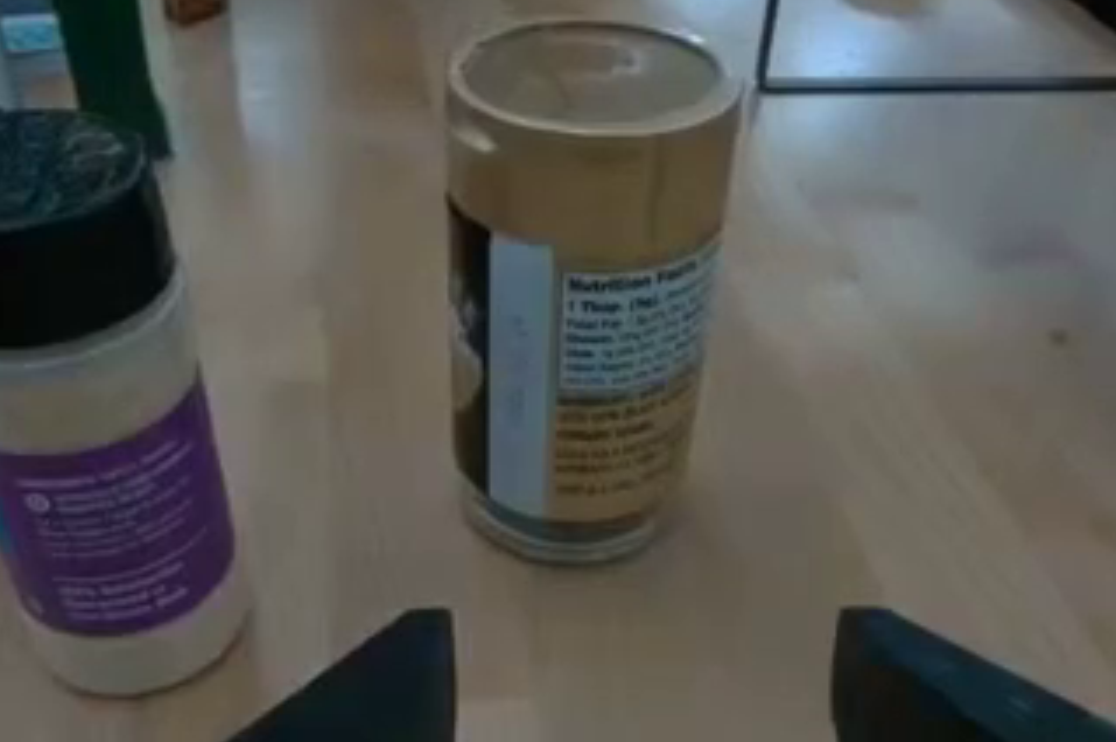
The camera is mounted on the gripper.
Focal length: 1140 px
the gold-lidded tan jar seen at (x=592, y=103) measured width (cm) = 5.4
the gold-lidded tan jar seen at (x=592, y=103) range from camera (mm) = 224
